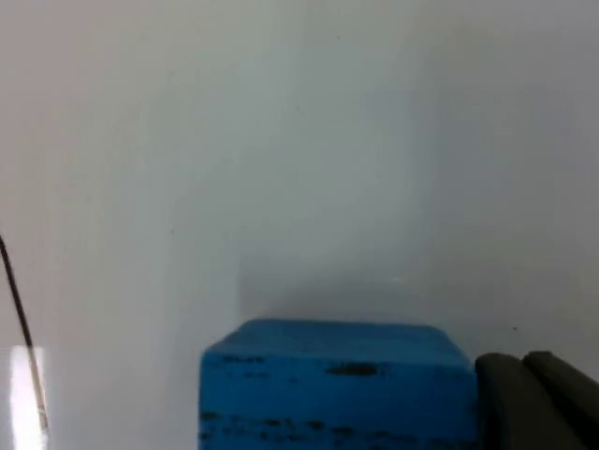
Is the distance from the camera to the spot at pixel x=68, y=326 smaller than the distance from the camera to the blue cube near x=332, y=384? No.
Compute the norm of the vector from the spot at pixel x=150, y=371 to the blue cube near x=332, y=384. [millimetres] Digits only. 75
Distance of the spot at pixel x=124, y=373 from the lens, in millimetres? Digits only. 159
